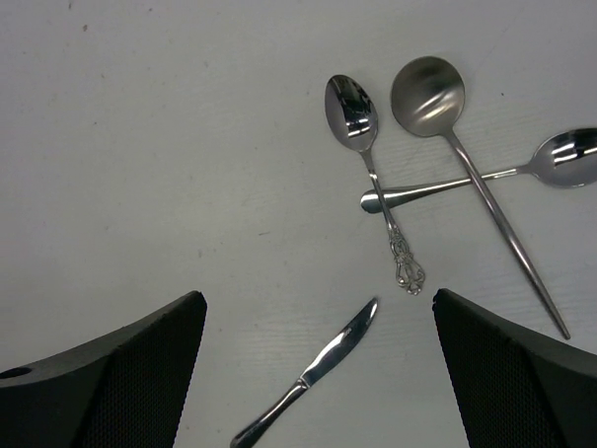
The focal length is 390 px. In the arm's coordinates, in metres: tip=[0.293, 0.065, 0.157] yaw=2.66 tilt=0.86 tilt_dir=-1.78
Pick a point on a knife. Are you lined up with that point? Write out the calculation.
Knife: at (351, 335)
Where the gripper would land if lowered straight down: (381, 255)
Offset right in the picture ≈ -0.022 m
Offset up in the picture ≈ -0.062 m
Picture right, in the arm's axes = (cos(yaw), sin(yaw)) = (cos(2.66), sin(2.66)) = (-0.886, 0.463)
Picture up, in the arm's axes = (-sin(yaw), cos(yaw)) = (-0.463, -0.886)
Move = offset right × picture right + offset up × picture up = -0.022 × (-0.886, 0.463) + (-0.062) × (-0.463, -0.886) = (0.048, 0.045) m
Goal = tip + move = (0.293, 0.065) + (0.048, 0.045) = (0.341, 0.110) m
Distance to move = √(0.048² + 0.045²) = 0.066 m
Lined up (within 0.02 m)? 0.066 ≥ 0.02, so no
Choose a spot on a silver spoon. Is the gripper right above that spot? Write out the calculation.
Silver spoon: at (575, 158)
Where the gripper would land if lowered straight down: (381, 255)
Offset right in the picture ≈ 0.122 m
Offset up in the picture ≈ 0.064 m
Picture right, in the arm's axes = (cos(yaw), sin(yaw)) = (cos(2.66), sin(2.66)) = (-0.886, 0.463)
Picture up, in the arm's axes = (-sin(yaw), cos(yaw)) = (-0.463, -0.886)
Move = offset right × picture right + offset up × picture up = 0.122 × (-0.886, 0.463) + 0.064 × (-0.463, -0.886) = (-0.138, 0.000) m
Goal = tip + move = (0.293, 0.065) + (-0.138, 0.000) = (0.155, 0.065) m
Distance to move = √((-0.138)² + 0.000²) = 0.138 m
Lined up (within 0.02 m)? 0.138 ≥ 0.02, so no
